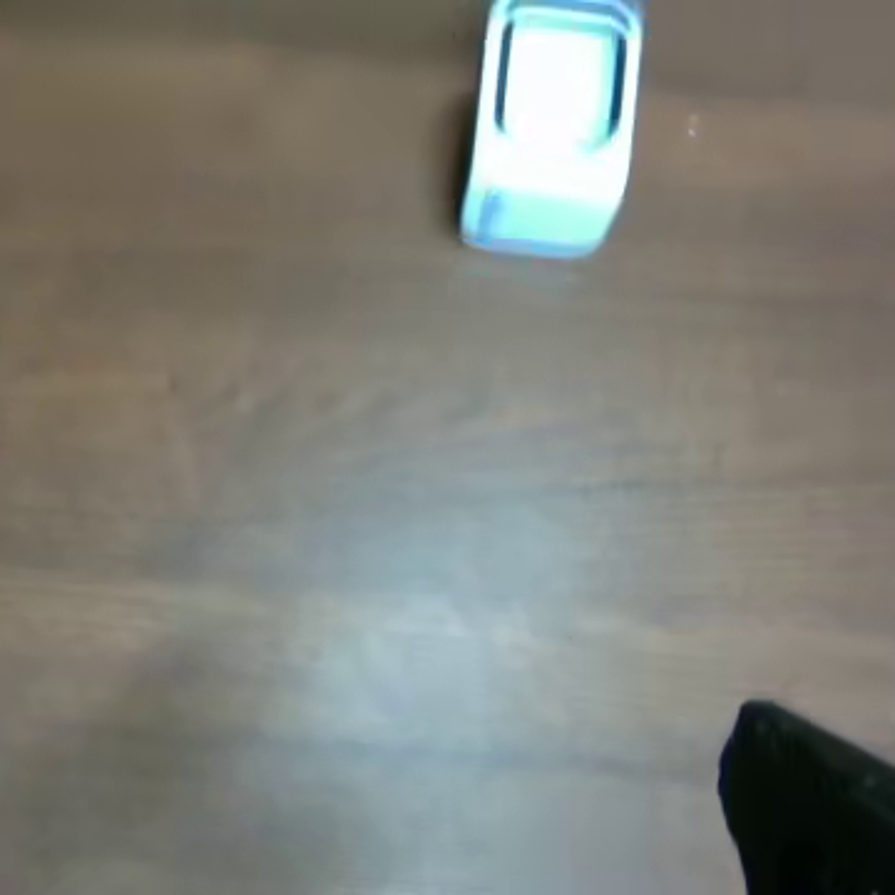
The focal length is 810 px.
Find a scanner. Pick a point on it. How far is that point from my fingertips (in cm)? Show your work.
Where the fingertips would meet: pixel (329, 736), depth ≈ 9.5 cm
Scanner: pixel (550, 130), depth ≈ 47.8 cm
Ahead = object depth - fingertip depth = 47.8 - 9.5 = 38.3 cm
Right of the fingertips ≈ 12.7 cm
Down from the fingertips ≈ -22.4 cm
Distance = sqrt(ahead^2 + right^2 + down^2) = sqrt(38.3^2 + 12.7^2 + (-22.4)^2) = 46.2 cm
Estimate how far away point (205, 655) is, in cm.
42.9
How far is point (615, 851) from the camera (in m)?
0.40
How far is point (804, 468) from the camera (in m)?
0.49
